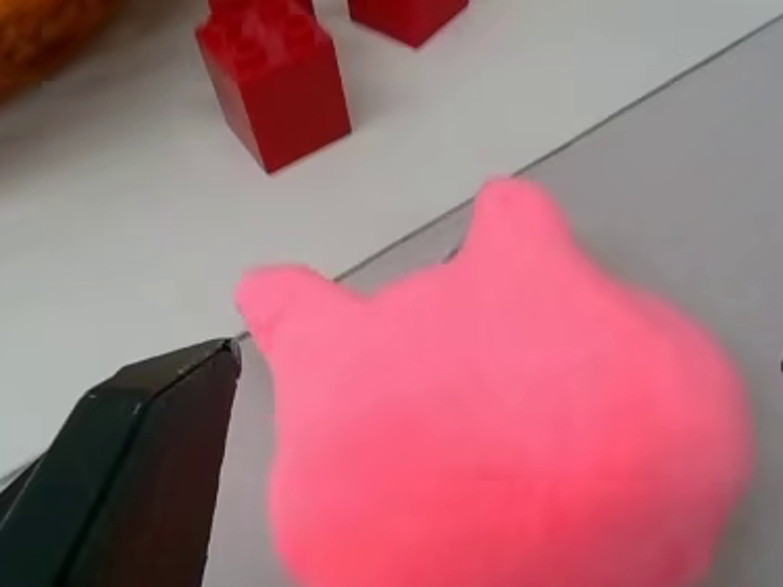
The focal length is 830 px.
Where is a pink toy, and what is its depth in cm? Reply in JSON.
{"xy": [504, 431], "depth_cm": 14.1}
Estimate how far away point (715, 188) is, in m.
0.234
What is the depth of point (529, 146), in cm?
24.8
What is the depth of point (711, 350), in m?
0.162
